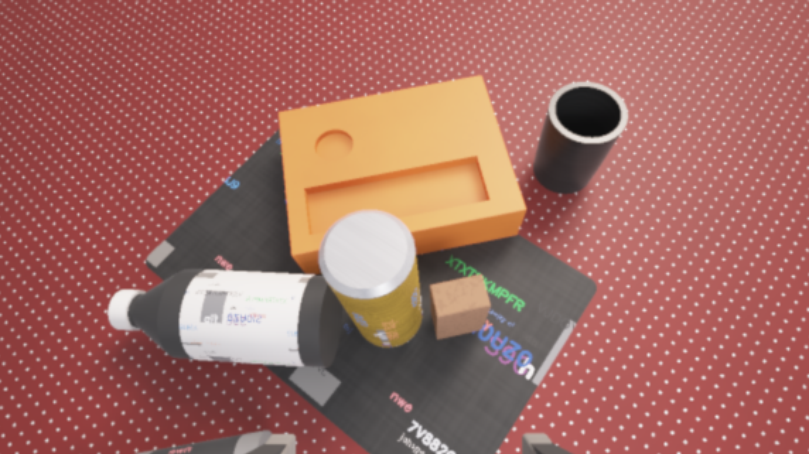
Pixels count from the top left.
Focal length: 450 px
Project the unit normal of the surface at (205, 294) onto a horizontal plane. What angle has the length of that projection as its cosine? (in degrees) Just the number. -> 80
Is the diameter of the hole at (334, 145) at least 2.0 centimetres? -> yes
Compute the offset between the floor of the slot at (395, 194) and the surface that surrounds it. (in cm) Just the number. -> 1.0
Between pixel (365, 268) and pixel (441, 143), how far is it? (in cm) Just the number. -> 17.6
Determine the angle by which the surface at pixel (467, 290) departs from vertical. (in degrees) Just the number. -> 90
